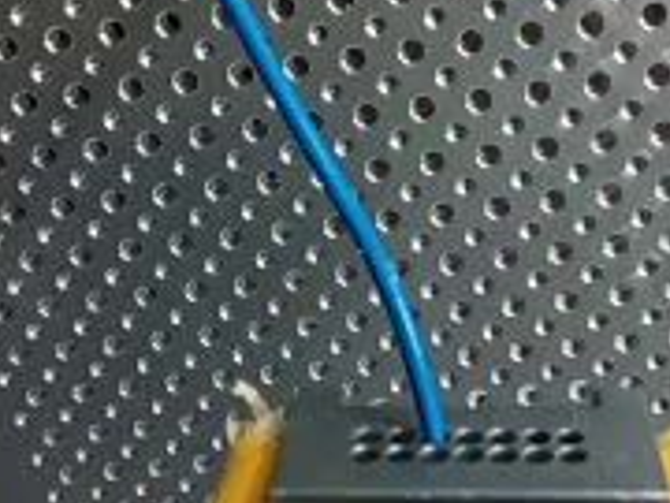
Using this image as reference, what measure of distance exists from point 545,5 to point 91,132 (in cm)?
16.7

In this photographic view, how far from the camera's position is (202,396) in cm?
45.8

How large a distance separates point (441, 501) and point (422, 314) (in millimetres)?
300

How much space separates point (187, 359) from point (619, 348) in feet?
0.56

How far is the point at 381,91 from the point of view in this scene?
1.264 feet

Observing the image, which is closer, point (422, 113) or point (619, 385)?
point (422, 113)

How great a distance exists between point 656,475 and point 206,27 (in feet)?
0.96

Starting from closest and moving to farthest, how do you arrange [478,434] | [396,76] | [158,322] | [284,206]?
1. [478,434]
2. [396,76]
3. [284,206]
4. [158,322]

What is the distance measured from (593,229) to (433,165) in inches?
2.41

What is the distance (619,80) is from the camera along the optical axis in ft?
1.20

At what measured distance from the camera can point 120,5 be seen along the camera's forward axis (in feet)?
1.28

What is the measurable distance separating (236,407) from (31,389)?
3.35 inches

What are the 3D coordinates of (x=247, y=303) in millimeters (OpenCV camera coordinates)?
(-33, 20, 433)

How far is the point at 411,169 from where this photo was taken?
396 mm

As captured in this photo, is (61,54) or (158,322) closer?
(61,54)

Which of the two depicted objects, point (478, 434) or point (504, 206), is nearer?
point (478, 434)

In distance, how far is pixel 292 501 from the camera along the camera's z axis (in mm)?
124

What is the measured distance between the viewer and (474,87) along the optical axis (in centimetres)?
37.8

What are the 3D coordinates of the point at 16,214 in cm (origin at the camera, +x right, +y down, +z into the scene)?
(-11.9, -1.4, 43.9)

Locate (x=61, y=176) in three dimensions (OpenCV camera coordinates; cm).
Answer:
(-9.9, -2.7, 42.4)

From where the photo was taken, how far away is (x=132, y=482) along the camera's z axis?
484 mm

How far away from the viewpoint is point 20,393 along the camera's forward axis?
1.553 feet

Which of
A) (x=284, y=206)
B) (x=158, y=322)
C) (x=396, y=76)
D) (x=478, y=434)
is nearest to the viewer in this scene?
(x=478, y=434)
